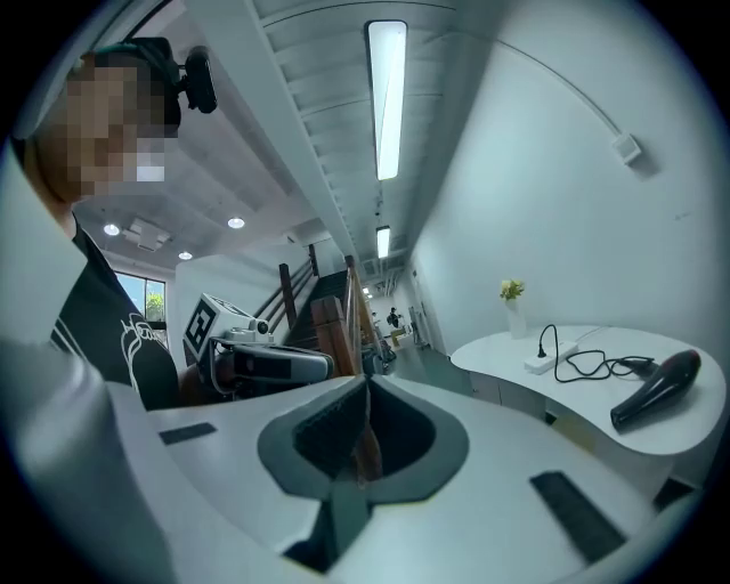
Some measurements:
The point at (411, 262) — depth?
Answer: About 3.89 metres
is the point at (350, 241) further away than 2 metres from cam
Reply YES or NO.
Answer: YES
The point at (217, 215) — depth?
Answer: About 2.04 metres
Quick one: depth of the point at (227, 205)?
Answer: About 1.99 metres
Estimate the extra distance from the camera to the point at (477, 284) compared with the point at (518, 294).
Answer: About 0.73 metres
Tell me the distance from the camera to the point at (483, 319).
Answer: About 1.49 metres
